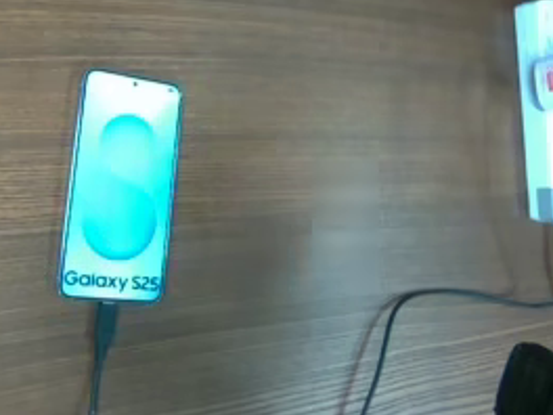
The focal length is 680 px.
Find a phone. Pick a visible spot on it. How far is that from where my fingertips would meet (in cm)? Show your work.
Where the fingertips would meet: at (172, 376), depth ≈ 9.5 cm
Phone: at (128, 122), depth ≈ 44.7 cm
Forward = object depth - fingertip depth = 44.7 - 9.5 = 35.2 cm
Right of the fingertips ≈ -3.2 cm
Down from the fingertips ≈ -4.3 cm
Total distance = sqrt(forward^2 + right^2 + down^2) = sqrt(35.2^2 + (-3.2)^2 + (-4.3)^2) = 35.6 cm
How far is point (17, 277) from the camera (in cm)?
41.1
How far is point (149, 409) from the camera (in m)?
0.44
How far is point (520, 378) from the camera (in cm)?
9.1
